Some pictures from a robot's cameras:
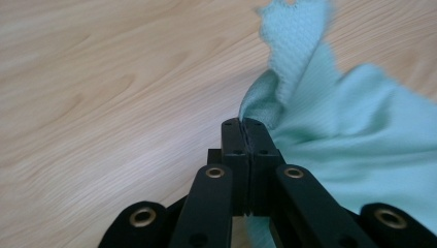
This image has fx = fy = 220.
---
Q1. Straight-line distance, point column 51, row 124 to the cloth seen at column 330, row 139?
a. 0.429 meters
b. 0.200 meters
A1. b

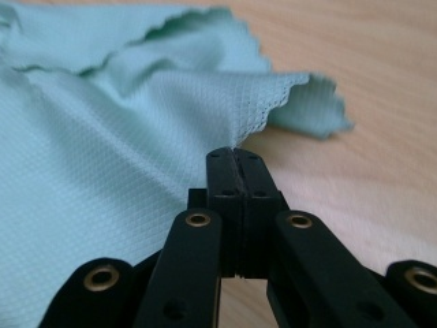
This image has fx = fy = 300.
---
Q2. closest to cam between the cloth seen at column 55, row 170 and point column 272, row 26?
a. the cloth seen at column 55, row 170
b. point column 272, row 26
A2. a

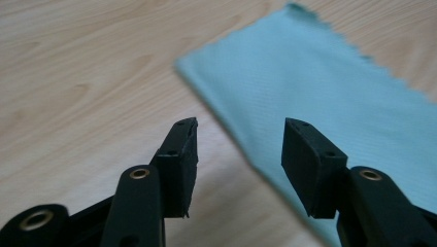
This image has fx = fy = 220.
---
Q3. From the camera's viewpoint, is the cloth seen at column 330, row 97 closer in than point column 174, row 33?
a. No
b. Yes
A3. b

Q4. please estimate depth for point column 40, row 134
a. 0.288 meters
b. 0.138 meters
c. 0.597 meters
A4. b

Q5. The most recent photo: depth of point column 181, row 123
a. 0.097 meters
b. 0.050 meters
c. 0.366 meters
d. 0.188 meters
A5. a

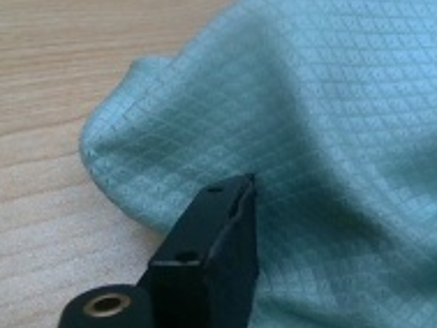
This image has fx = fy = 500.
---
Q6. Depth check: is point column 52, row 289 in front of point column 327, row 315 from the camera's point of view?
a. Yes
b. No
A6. b

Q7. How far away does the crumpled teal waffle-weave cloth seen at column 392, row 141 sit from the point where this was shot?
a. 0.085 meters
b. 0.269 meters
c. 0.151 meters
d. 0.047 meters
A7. a

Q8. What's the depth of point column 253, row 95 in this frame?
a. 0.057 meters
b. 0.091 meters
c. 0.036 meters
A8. b

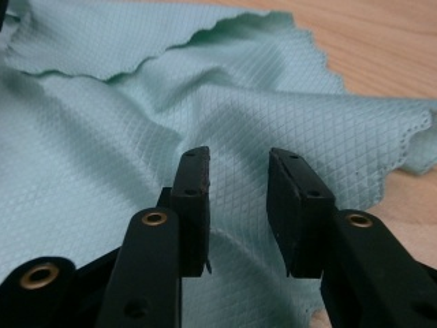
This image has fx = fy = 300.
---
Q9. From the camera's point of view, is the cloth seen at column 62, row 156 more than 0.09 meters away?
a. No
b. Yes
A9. b

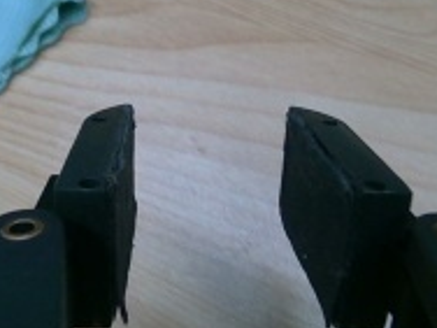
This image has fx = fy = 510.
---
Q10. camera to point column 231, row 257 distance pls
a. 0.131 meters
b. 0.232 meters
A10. a

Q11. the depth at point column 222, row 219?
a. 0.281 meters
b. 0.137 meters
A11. b

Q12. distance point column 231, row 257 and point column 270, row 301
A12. 0.014 meters

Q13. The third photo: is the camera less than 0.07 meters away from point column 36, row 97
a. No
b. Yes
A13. a

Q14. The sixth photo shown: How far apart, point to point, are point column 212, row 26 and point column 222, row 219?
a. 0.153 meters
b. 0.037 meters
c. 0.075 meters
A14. c

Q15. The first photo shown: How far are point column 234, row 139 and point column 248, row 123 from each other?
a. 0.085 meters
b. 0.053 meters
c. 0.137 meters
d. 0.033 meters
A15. d

